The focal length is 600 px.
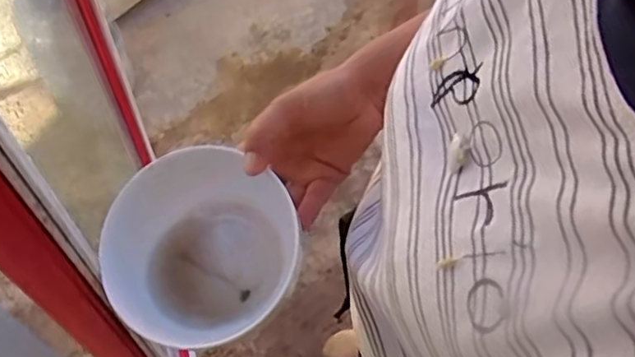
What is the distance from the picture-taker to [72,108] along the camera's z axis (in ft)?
5.25

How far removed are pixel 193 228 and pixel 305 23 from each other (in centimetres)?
156.6

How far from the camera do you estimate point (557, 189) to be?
0.22 meters

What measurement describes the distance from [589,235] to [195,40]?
176.1 cm

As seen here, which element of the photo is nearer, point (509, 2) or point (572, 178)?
point (572, 178)

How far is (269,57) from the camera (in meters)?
1.85

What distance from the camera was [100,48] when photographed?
871 millimetres

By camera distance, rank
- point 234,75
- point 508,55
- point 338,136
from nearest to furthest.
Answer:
point 508,55 → point 338,136 → point 234,75

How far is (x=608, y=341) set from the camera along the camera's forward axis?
181 mm

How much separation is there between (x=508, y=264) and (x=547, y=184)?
0.107ft

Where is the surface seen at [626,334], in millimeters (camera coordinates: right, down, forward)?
(86, 44, 176)

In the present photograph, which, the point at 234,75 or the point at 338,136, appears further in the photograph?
the point at 234,75

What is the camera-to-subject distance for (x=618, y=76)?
0.634 feet

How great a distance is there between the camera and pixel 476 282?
244mm

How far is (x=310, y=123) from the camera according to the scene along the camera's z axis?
0.44 metres

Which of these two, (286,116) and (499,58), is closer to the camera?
(499,58)

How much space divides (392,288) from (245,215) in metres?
0.19

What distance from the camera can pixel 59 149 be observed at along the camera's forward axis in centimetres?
154.3

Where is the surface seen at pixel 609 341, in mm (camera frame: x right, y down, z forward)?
(83, 47, 181)

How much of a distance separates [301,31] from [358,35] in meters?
0.18

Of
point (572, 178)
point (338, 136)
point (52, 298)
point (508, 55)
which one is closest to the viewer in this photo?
point (572, 178)

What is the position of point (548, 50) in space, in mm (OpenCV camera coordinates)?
(84, -47, 229)

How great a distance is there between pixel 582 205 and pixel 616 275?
0.093 ft
